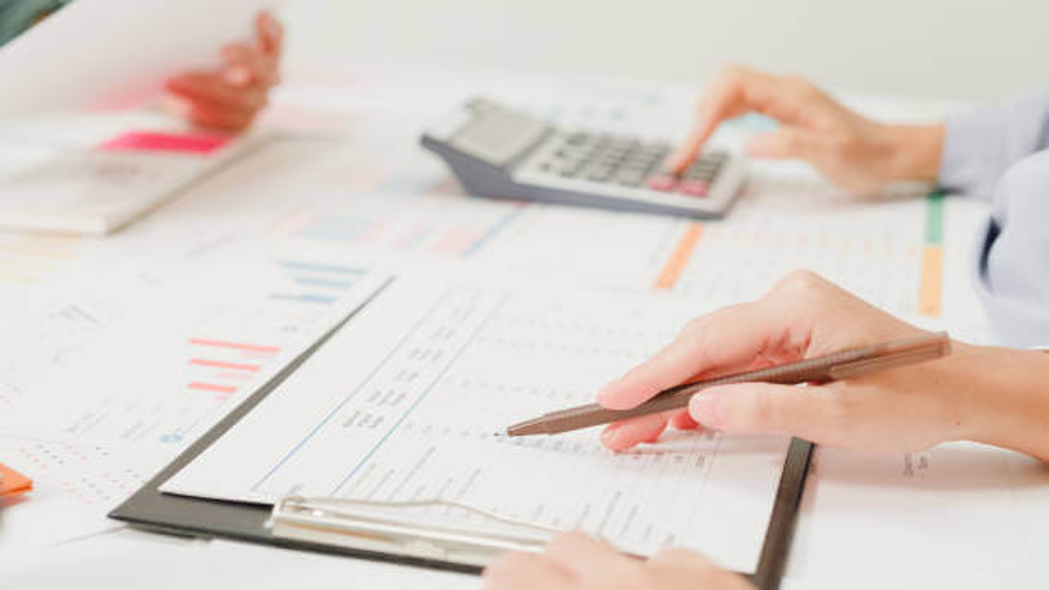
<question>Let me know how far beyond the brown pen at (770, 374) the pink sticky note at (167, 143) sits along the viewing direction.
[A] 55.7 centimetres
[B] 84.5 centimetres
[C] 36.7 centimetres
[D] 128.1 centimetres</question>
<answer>[C]</answer>
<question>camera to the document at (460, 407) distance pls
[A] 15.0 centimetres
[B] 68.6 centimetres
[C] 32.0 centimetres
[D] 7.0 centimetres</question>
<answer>[B]</answer>
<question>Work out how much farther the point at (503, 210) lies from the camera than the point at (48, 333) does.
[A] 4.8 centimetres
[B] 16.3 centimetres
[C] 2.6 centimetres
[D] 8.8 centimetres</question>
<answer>[B]</answer>
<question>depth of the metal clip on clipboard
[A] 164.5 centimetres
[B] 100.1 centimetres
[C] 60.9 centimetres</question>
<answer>[C]</answer>
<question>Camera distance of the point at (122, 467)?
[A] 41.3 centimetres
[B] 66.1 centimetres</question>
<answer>[B]</answer>
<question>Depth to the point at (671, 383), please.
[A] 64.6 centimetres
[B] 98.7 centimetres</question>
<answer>[A]</answer>
